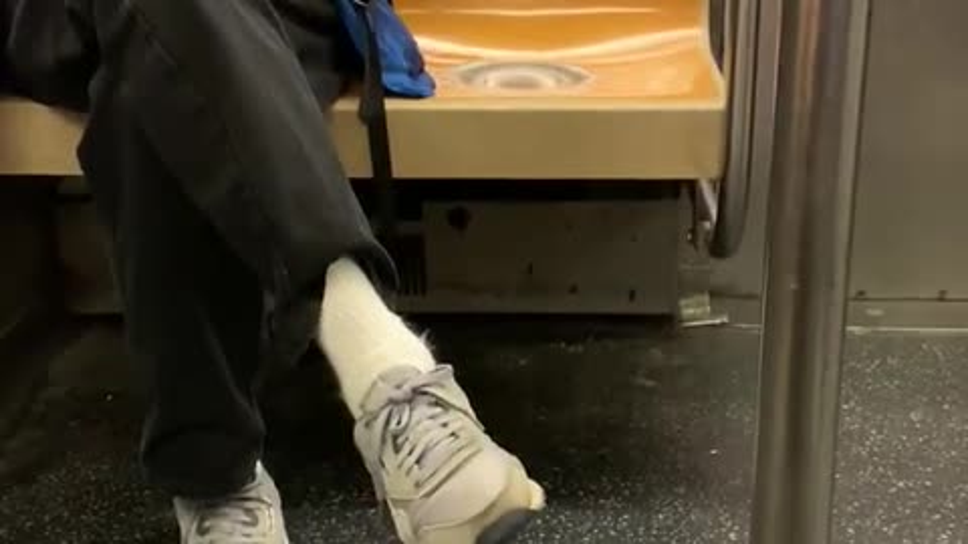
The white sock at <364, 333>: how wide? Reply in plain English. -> The width of the white sock at <364, 333> is 9 cm.
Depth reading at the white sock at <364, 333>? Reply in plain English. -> The depth of the white sock at <364, 333> is 253 cm.
